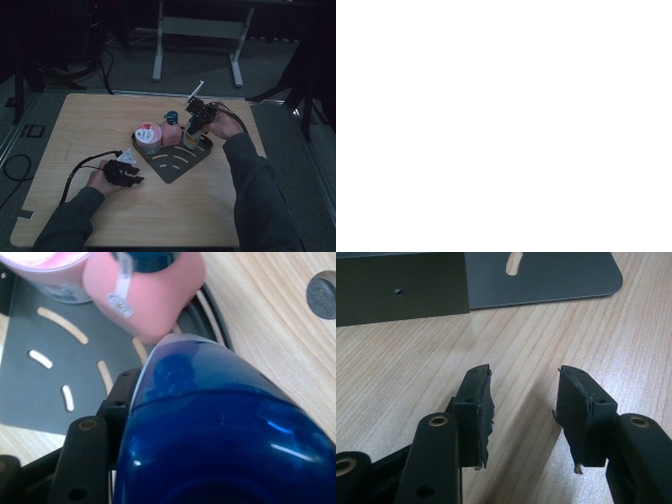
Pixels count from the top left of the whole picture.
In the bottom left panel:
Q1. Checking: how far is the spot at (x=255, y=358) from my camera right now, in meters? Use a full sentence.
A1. Relative to the camera, the spot at (x=255, y=358) sits at a depth of 0.231 meters.

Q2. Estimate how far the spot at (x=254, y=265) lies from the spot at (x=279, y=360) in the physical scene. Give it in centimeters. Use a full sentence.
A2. The distance from the spot at (x=279, y=360) to the spot at (x=254, y=265) is 9.9 centimeters.

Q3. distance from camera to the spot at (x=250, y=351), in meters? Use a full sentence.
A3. The spot at (x=250, y=351) lies at roughly 0.231 meters from the camera.

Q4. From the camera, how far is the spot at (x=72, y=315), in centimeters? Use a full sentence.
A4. From the viewpoint of this photo, the spot at (x=72, y=315) is 21.2 centimeters away.

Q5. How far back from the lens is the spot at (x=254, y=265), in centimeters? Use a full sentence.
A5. In camera coordinates, the spot at (x=254, y=265) has a depth of 23.0 centimeters.

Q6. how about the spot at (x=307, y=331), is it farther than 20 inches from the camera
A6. no

